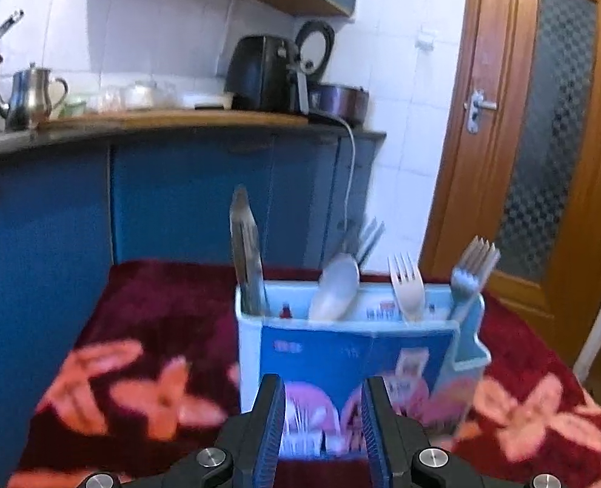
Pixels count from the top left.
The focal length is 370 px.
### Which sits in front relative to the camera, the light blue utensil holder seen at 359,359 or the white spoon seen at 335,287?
The light blue utensil holder is in front.

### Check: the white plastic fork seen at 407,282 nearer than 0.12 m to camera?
No.

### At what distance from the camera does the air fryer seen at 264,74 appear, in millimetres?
1108 mm or so.

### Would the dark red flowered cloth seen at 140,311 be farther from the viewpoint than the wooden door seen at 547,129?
No.

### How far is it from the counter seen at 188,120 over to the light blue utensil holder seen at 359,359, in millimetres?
Just about 568 mm.

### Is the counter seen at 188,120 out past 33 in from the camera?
No.

